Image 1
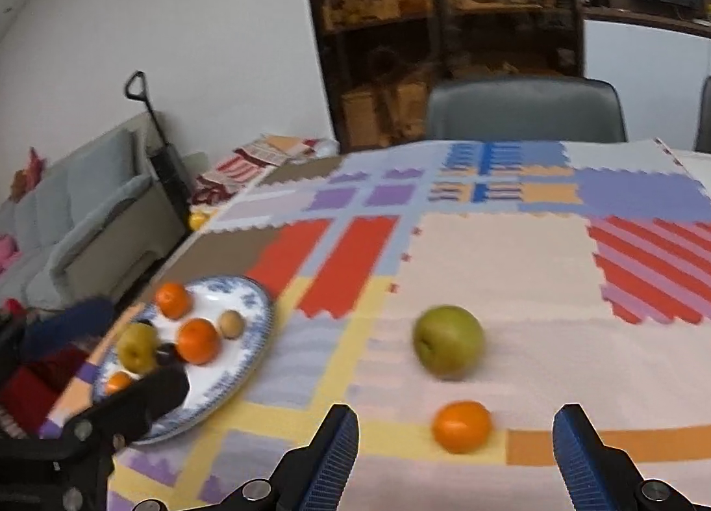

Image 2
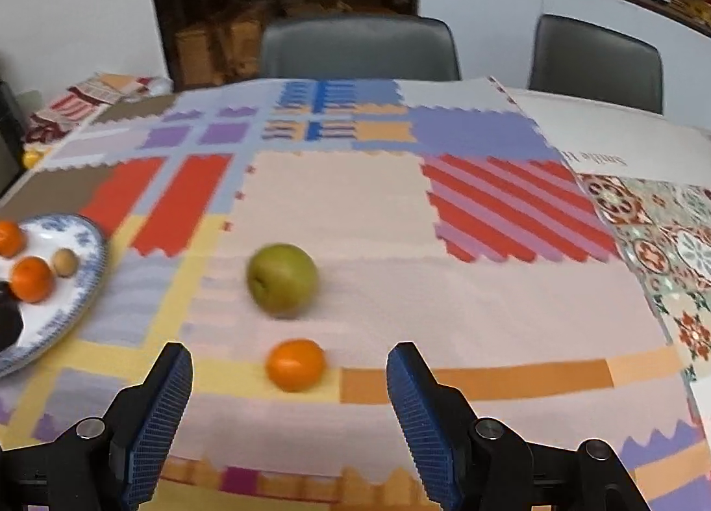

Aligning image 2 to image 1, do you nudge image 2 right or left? Right
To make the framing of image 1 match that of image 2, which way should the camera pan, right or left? Right
